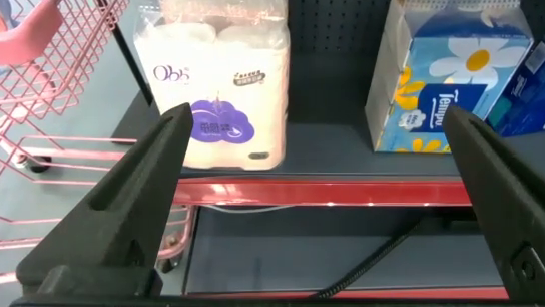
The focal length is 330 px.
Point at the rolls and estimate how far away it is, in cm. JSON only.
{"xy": [212, 65], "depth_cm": 34.2}
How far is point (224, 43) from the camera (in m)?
0.333
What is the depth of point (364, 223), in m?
0.833
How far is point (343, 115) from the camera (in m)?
0.532
